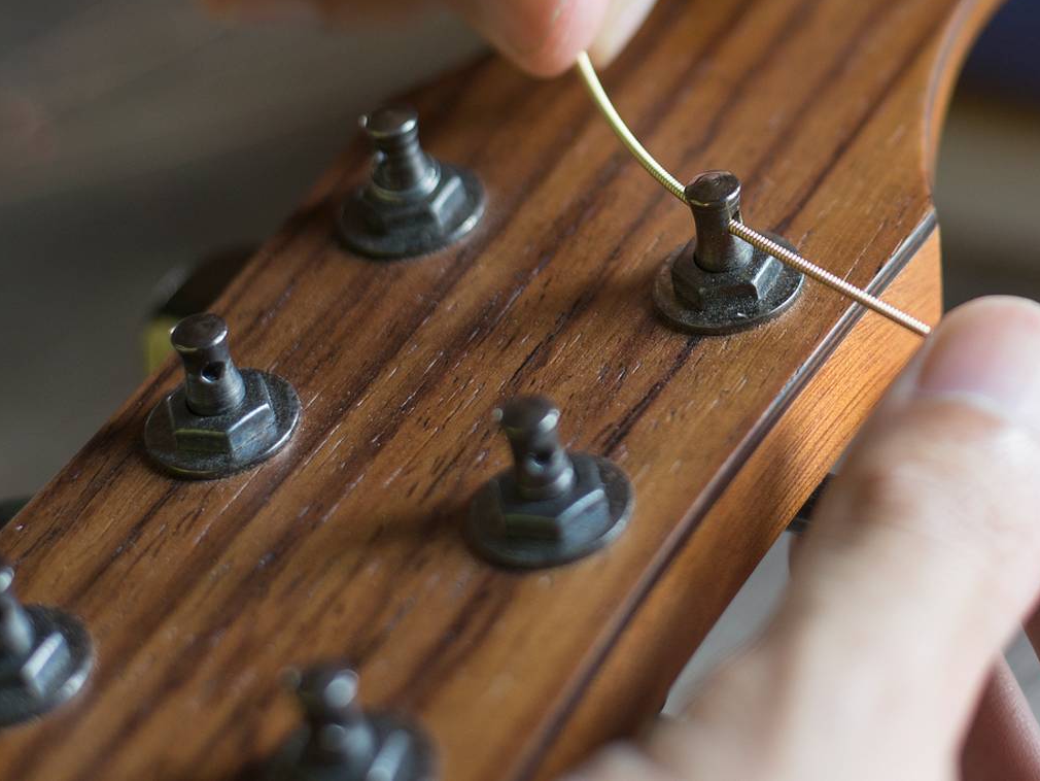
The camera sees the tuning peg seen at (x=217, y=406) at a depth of 24.6 cm.
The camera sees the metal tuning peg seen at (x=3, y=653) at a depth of 22.6 cm.
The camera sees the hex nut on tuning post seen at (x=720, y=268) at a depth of 25.6 cm.
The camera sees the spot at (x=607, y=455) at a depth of 24.3 cm.
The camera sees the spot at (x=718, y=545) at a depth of 23.9 cm.
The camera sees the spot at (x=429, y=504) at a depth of 24.0 cm.
